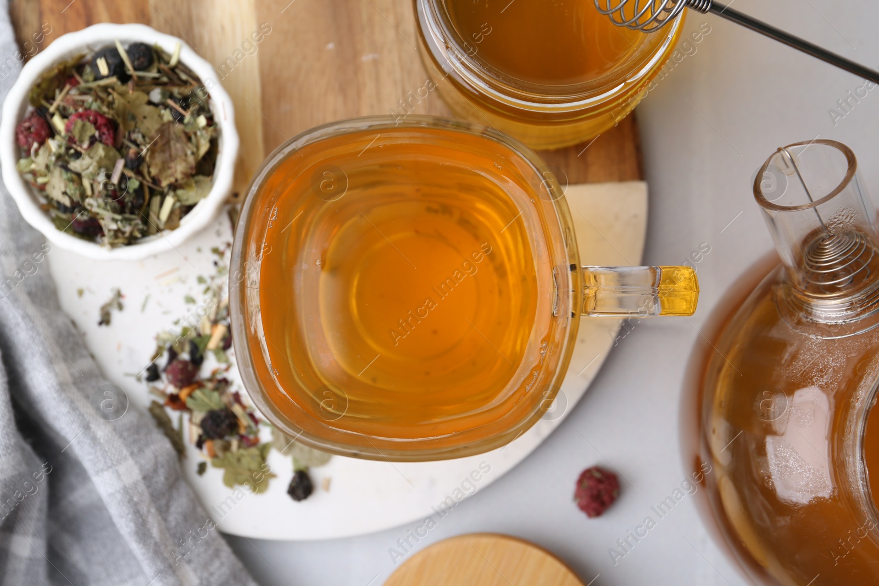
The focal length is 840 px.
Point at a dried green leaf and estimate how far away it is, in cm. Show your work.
Position in the image: (171, 155)
Opposite edges: (171, 122), (171, 184)
Apparent size = 184 − 122 = 62 px
Physical size ≈ 1.9 cm
Depth = focal length × physical size / apparent size = 840 × 1.9 / 62 = 25.7 cm
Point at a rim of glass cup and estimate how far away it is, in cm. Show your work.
Position in the image: (413, 445)
Opposite edges: (228, 294), (574, 294)
Apparent size = 574 − 228 = 346 px
Physical size ≈ 9.0 cm
Depth = focal length × physical size / apparent size = 840 × 9.0 / 346 = 21.8 cm
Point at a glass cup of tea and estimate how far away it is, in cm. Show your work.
Position in the image: (416, 288)
Opposite edges: (229, 288), (697, 288)
Apparent size = 697 − 229 = 468 px
Physical size ≈ 12.8 cm
Depth = focal length × physical size / apparent size = 840 × 12.8 / 468 = 23.0 cm
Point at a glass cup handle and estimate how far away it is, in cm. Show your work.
Position in the image: (639, 291)
Opposite edges: (583, 291), (698, 290)
Apparent size = √((698 − 583)² + (291 − 290)²) = 115 px
Physical size ≈ 2.8 cm
Depth = focal length × physical size / apparent size = 840 × 2.8 / 115 = 20.5 cm
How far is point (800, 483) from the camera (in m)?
0.20
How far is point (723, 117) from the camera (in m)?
0.28
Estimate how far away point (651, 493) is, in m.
0.28
